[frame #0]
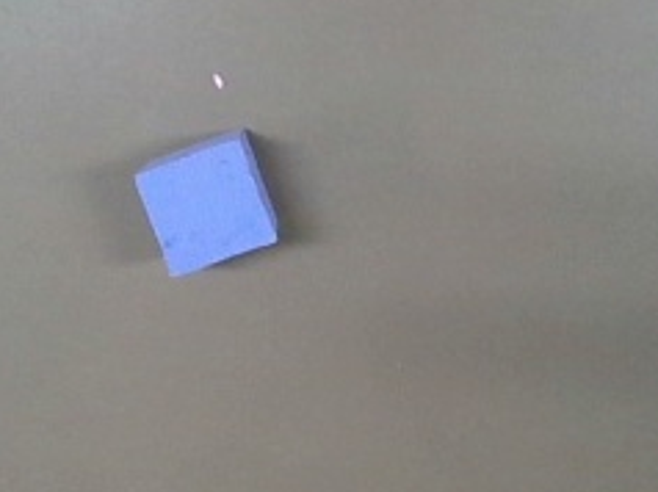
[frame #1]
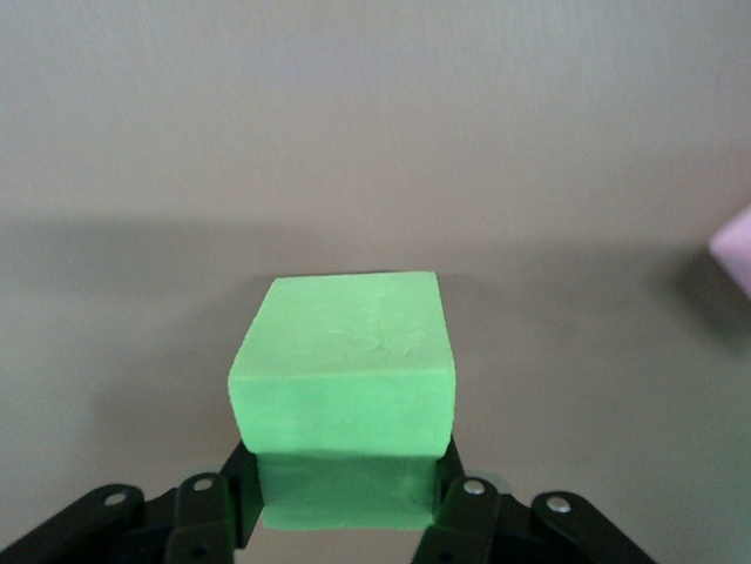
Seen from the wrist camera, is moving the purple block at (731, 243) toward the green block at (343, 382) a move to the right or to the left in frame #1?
left

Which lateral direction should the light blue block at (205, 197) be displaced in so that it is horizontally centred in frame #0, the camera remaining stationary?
right

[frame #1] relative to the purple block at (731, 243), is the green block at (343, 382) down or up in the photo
down

